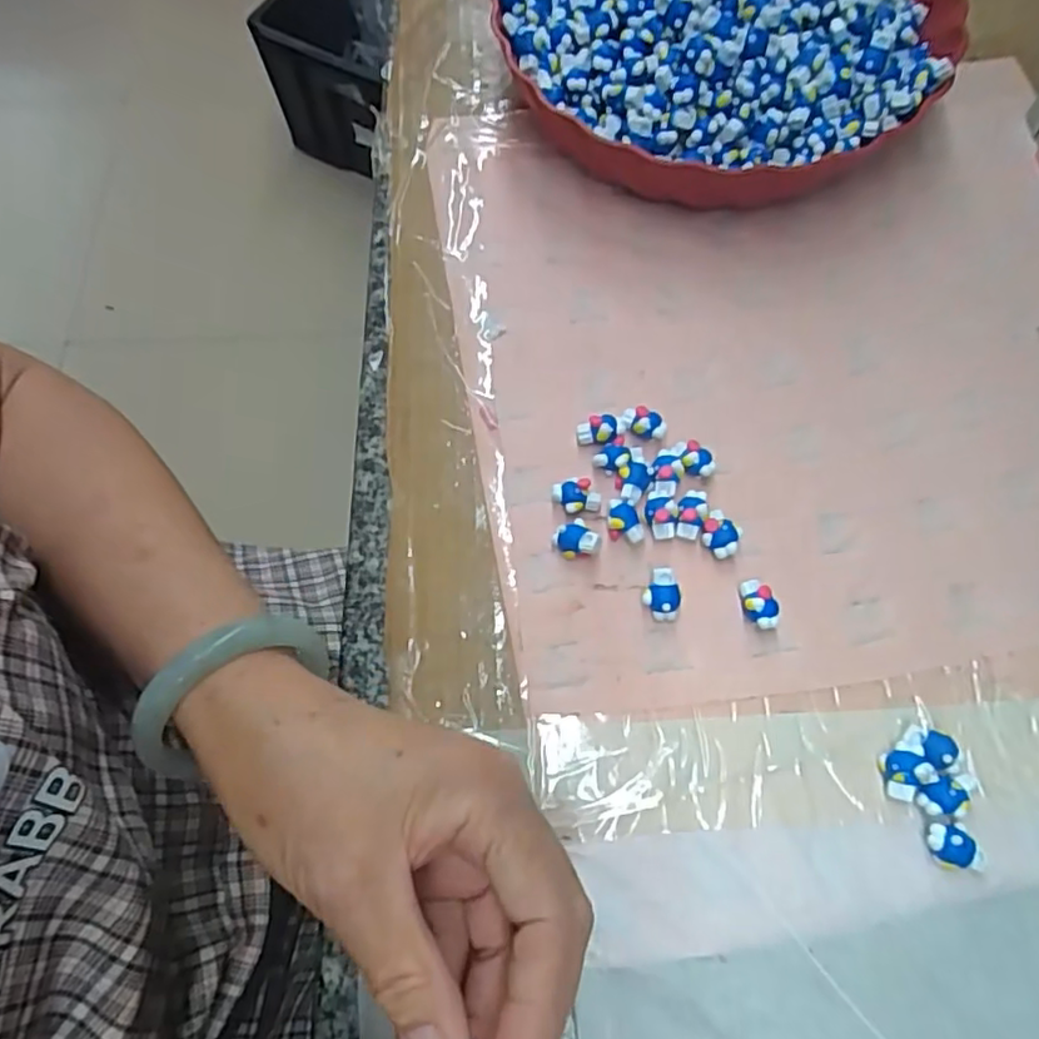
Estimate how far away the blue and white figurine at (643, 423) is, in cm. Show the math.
Edges: (620, 423), (666, 424)
Real span ≈ 2.1 cm
Span in the image = √((666 − 620)² + (424 − 423)²) = 46 px
Focal length ≈ 710 px
Depth = focal length × real span ÷ span in the image = 710 × 2.1 ÷ 46 = 32.4 cm
